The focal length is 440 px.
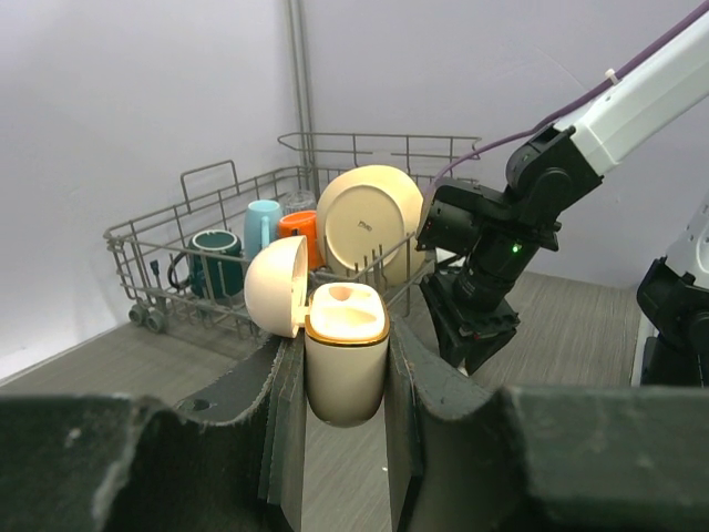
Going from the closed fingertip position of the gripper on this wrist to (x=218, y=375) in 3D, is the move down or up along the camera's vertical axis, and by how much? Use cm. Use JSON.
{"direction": "down", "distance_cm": 12.4}

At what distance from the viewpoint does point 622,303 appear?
26.48 inches

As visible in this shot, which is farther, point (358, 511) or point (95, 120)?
point (95, 120)

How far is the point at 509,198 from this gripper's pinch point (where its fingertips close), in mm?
315

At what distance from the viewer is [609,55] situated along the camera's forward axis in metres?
0.655

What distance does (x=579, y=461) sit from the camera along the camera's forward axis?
0.031 metres

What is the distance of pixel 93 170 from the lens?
25.56 inches

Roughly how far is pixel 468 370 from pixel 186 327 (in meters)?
0.441

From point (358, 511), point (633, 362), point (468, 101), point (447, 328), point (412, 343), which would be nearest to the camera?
point (412, 343)

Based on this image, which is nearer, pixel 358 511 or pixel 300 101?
pixel 358 511

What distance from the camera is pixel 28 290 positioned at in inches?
23.92

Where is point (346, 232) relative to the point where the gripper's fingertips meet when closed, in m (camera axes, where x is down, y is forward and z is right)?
(-0.075, 0.538, -0.011)

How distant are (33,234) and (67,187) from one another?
0.260 feet

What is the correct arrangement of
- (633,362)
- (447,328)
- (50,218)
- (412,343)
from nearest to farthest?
(412,343) → (447,328) → (633,362) → (50,218)

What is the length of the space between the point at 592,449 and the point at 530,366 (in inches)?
22.40

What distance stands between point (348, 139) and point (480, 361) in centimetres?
61.0

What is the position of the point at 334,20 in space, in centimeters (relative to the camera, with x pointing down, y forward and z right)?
(-50.0, 87.2, -4.3)

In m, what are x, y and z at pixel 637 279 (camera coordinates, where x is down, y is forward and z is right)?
(0.020, 0.745, 0.488)

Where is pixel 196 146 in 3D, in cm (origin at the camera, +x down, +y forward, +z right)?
(-22.2, 79.4, -29.1)

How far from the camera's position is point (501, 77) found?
0.746m

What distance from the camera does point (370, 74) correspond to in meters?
0.876

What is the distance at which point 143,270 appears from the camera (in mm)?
707

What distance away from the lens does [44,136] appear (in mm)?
588

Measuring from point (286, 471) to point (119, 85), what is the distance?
74.1 cm

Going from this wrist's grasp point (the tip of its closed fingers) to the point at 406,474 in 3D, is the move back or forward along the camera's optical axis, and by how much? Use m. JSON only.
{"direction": "back", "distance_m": 0.074}

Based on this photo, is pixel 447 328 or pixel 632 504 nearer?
pixel 632 504

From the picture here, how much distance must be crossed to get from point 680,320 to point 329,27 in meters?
0.805
